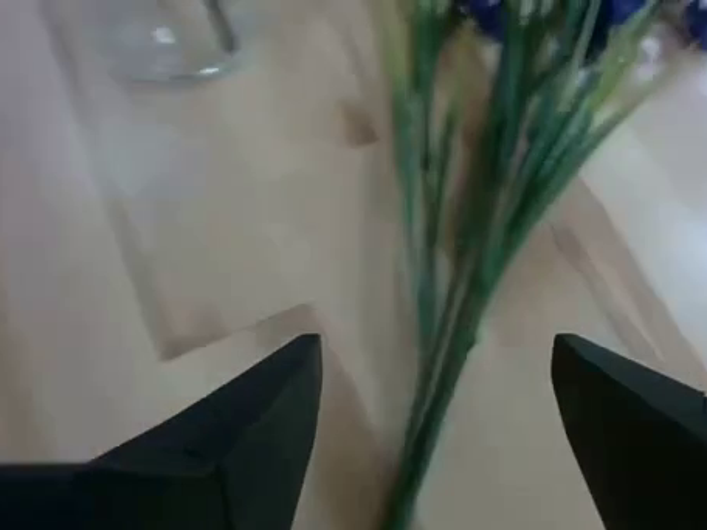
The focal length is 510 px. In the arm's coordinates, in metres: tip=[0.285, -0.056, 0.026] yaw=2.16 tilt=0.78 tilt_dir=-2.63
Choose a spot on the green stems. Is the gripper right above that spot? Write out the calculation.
Green stems: at (450, 310)
Going straight down, the gripper lands at: (430, 392)
Gap right in the image ≈ 0.007 m
Gap up in the image ≈ 0.024 m
Image right, in the arm's axes = (cos(yaw), sin(yaw)) = (cos(2.16), sin(2.16)) = (-0.556, 0.831)
Image up, in the arm's axes = (-sin(yaw), cos(yaw)) = (-0.831, -0.556)
Move = gap right × image right + gap up × image up = 0.007 × (-0.556, 0.831) + 0.024 × (-0.831, -0.556) = (-0.024, -0.008) m
Target = tip + move = (0.285, -0.056) + (-0.024, -0.008) = (0.261, -0.064) m
Distance to move = √((-0.024)² + (-0.008)²) = 0.025 m
Lined up (within 0.02 m)? 0.025 ≥ 0.02, so no
